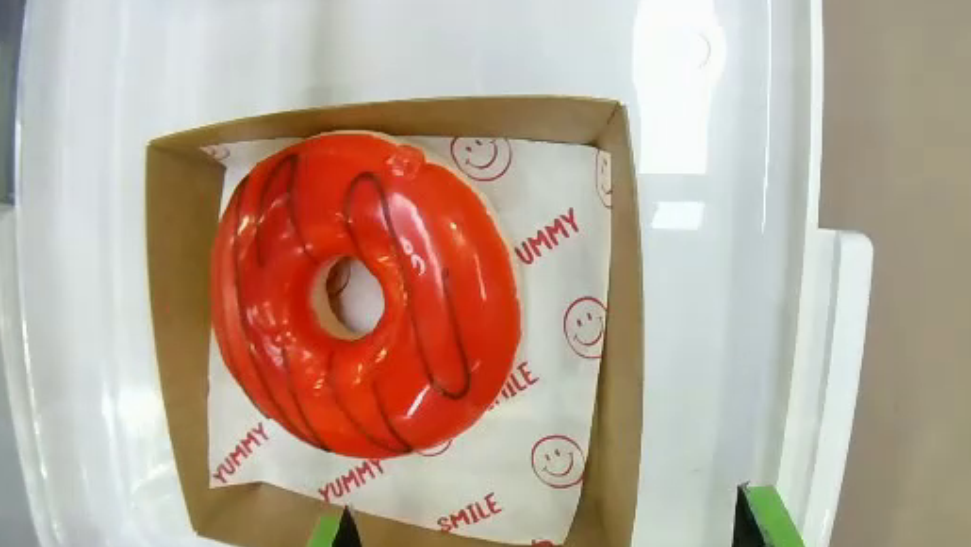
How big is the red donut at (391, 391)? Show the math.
Physical span ~ 8.7 cm
Opposite edges: (366, 132), (366, 457)
Span in pixels = 457 - 132 = 325 px
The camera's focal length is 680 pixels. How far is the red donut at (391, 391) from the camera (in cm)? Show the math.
Distance = focal length * physical span / span in pixels = 680 * 8.7 / 325 = 18.2 cm
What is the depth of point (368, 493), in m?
0.212
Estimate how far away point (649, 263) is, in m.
0.190
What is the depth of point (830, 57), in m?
0.181
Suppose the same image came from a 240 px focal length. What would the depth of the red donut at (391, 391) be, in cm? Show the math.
Distance = focal length * physical span / span in pixels = 240 * 8.7 / 325 = 6.4 cm
